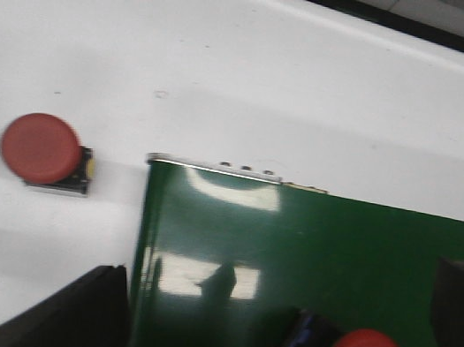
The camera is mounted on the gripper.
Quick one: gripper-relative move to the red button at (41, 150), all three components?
12.4 cm to the left, 1.2 cm up, 13.0 cm forward
